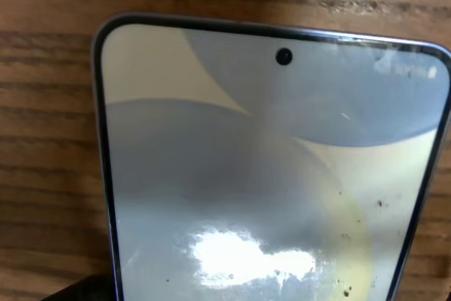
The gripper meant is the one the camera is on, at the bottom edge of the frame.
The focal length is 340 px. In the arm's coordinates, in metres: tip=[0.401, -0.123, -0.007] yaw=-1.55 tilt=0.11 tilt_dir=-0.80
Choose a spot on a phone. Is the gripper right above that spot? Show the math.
Phone: pixel (273, 123)
Going straight down, the gripper lands at: (267, 290)
Error right in the image ≈ 0.001 m
Error up in the image ≈ 0.049 m
Image right, in the arm's axes = (cos(yaw), sin(yaw)) = (cos(-1.55), sin(-1.55)) = (0.021, -1.000)
Image up, in the arm's axes = (-sin(yaw), cos(yaw)) = (1.000, 0.021)
Move = error right × image right + error up × image up = 0.001 × (0.021, -1.000) + 0.049 × (1.000, 0.021) = (0.049, 0.000) m
Goal = tip + move = (0.401, -0.123) + (0.049, 0.000) = (0.450, -0.123) m
Length of the move = √(0.049² + 0.000²) = 0.049 m
Lined up (within 0.02 m)? 0.049 ≥ 0.02, so no
